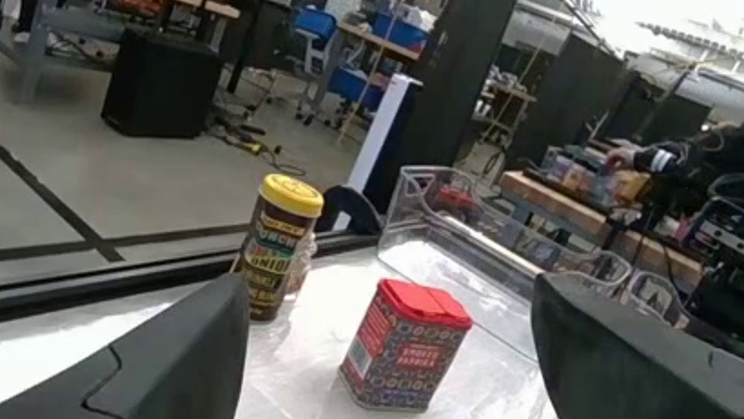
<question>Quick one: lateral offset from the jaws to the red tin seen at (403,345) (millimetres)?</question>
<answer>30 millimetres right</answer>
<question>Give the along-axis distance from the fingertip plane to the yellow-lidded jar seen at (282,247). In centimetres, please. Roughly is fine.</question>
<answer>30 centimetres</answer>
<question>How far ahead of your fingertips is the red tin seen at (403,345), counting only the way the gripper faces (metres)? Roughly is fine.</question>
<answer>0.25 metres</answer>
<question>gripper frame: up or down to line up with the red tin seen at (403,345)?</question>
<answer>down</answer>
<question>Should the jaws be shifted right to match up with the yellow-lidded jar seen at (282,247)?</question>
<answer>no</answer>
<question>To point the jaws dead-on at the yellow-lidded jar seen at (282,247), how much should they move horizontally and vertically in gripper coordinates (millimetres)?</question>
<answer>57 millimetres left / 127 millimetres down</answer>
